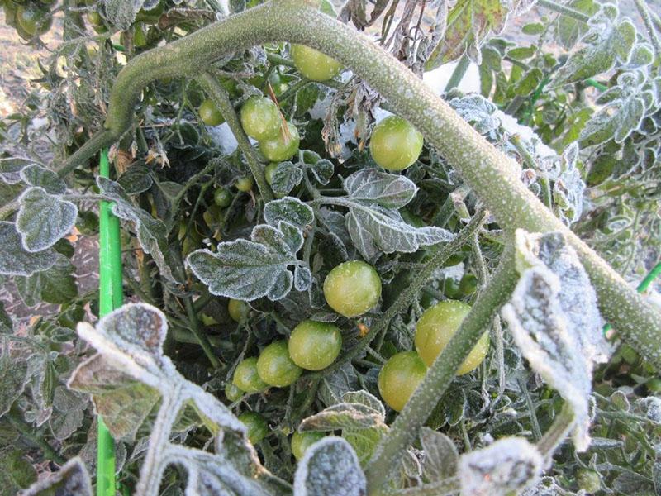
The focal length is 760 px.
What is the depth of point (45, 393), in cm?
35.5
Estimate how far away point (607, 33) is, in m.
0.457
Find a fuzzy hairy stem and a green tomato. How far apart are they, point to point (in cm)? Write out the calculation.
Fuzzy hairy stem: pixel (442, 373), depth ≈ 21.6 cm
Green tomato: pixel (443, 332), depth ≈ 30.5 cm
Gap in the image plane ≈ 1.4 cm
Depth gap = 30.5 − 21.6 = 8.9 cm
Straight-line distance = √(gap in the image plane² + depth gap²) = √(1.4² + 8.9²) = 9.0 cm
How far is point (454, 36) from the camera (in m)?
0.342
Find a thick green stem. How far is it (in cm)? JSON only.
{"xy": [237, 131], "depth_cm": 36.3}
